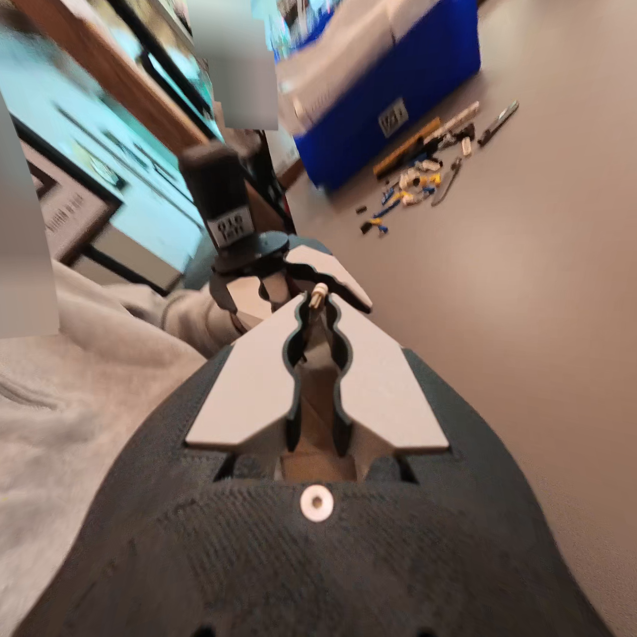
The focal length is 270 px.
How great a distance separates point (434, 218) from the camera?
0.283 m

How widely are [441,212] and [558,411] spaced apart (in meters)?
0.212

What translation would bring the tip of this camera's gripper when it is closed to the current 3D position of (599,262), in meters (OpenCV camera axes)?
(0.178, -0.021, 0.017)

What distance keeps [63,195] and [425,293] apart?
25.49 inches

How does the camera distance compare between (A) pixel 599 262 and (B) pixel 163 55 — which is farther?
(B) pixel 163 55

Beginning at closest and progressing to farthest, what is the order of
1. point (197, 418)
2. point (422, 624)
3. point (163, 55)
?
point (422, 624)
point (197, 418)
point (163, 55)

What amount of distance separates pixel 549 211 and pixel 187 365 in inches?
14.24

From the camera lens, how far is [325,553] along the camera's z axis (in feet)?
0.144

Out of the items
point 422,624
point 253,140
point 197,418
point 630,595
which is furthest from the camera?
point 253,140

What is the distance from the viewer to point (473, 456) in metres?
0.062

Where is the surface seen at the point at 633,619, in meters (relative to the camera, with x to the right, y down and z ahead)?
(0.119, 0.114, 0.101)

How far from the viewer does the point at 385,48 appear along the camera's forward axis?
1.157 ft

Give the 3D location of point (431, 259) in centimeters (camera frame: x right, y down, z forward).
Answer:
(10.9, -5.7, 25.7)

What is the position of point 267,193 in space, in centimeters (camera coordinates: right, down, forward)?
(-37.6, -91.3, 195.8)

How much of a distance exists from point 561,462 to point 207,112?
750mm

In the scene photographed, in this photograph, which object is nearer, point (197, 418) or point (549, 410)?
point (197, 418)

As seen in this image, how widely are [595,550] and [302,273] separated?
0.704 ft

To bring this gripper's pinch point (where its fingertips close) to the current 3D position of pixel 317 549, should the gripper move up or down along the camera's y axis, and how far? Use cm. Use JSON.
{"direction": "down", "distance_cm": 5.3}

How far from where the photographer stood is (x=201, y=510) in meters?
0.049

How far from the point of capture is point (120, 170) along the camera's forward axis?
4.160 metres

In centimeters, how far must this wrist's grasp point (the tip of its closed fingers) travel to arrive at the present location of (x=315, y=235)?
31.1

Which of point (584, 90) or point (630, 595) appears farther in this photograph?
point (584, 90)

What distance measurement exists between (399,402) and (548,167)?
0.279 metres

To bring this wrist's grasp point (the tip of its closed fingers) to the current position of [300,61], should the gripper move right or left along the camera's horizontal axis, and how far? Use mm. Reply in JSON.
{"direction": "left", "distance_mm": 27}

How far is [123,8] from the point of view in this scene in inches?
18.07

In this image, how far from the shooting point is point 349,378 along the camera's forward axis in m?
0.082

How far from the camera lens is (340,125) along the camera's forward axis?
39.9cm
